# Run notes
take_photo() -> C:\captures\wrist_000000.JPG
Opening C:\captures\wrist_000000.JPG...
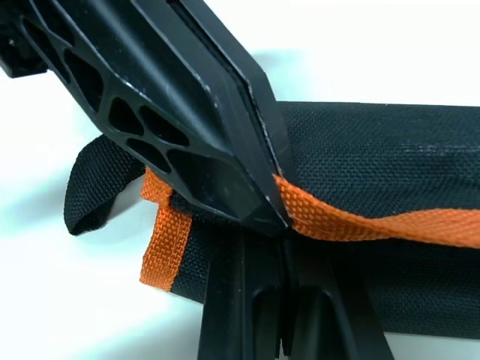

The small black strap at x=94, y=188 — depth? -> Around 0.092 metres.
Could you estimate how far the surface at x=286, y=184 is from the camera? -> Maybe 0.063 metres.
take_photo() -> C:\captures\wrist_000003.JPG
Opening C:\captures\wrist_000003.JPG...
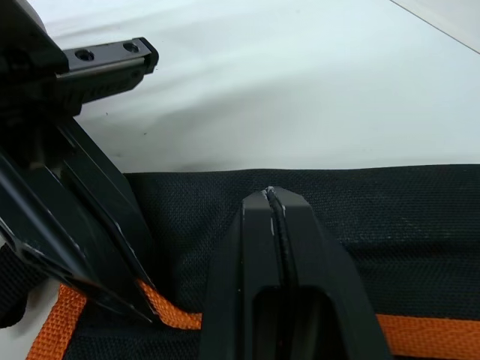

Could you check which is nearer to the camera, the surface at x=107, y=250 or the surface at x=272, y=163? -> That would be the surface at x=107, y=250.
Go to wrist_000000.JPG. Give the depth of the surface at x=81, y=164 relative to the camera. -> It's roughly 0.094 metres from the lens.
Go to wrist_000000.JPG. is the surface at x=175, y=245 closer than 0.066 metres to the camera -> nope
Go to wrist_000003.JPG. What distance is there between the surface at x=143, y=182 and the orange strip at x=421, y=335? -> Best guess: 0.099 metres.
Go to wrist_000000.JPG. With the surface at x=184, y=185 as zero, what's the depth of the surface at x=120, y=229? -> 0.034 metres behind.
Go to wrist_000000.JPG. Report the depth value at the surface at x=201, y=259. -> 0.088 metres or so.
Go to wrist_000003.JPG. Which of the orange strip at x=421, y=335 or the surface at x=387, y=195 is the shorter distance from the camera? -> The orange strip at x=421, y=335 is in front.
